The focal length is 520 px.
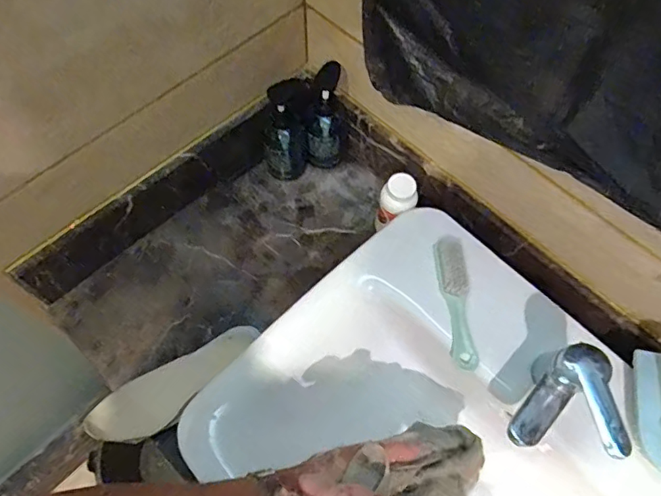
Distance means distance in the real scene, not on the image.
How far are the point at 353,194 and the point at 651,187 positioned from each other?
0.46 m

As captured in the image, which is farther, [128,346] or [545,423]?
[128,346]

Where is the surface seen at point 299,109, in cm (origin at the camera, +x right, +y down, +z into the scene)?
(-4.5, -20.5, 77.1)

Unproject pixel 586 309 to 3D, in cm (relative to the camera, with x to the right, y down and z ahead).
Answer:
(33.1, 8.0, 67.7)

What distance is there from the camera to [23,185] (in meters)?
0.58

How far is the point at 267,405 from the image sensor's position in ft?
2.02

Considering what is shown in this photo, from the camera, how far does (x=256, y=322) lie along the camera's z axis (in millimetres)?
723

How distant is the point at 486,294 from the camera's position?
2.113 feet

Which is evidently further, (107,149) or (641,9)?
(107,149)

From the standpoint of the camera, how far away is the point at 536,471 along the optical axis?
642 millimetres

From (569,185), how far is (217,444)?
0.49 meters

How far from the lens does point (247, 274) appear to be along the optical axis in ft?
2.51

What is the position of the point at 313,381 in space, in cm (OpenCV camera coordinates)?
(-2.1, 16.3, 63.8)

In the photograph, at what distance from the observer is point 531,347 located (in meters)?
0.62

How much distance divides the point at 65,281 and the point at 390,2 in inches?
21.95

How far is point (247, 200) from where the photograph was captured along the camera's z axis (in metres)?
0.83

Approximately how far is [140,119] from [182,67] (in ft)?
0.28

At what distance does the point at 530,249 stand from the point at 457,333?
0.545 feet

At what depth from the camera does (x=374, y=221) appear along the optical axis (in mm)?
797

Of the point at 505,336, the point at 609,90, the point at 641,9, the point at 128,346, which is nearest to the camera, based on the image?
the point at 641,9

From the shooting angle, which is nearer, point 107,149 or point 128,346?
point 107,149

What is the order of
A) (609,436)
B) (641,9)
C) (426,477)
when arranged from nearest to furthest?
(641,9) < (609,436) < (426,477)
